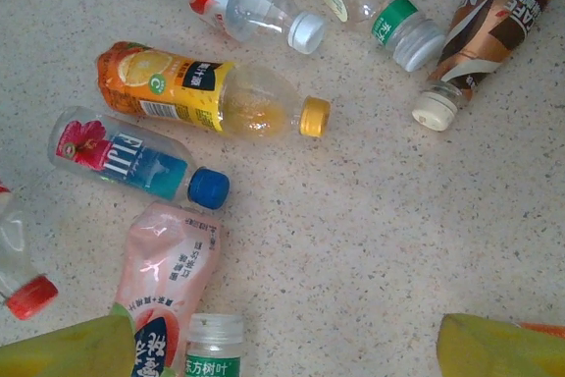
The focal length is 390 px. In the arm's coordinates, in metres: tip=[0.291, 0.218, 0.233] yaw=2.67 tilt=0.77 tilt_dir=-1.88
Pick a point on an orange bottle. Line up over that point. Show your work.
Orange bottle: at (208, 89)
Spot straight below the gripper: (329, 316)
Gap right in the image ≈ -0.084 m
Gap up in the image ≈ 0.172 m
Image right, in the arm's axes = (cos(yaw), sin(yaw)) = (cos(2.67), sin(2.67)) = (-0.891, 0.454)
Image up, in the arm's axes = (-sin(yaw), cos(yaw)) = (-0.454, -0.891)
Move = gap right · image right + gap up · image up = -0.084 · (-0.891, 0.454) + 0.172 · (-0.454, -0.891) = (-0.003, -0.191) m
New position = tip + move = (0.291, 0.218) + (-0.003, -0.191) = (0.288, 0.027) m
Distance to move = √((-0.003)² + (-0.191)²) = 0.191 m
Lined up already (within 0.02 m)? 0.191 ≥ 0.02, so no
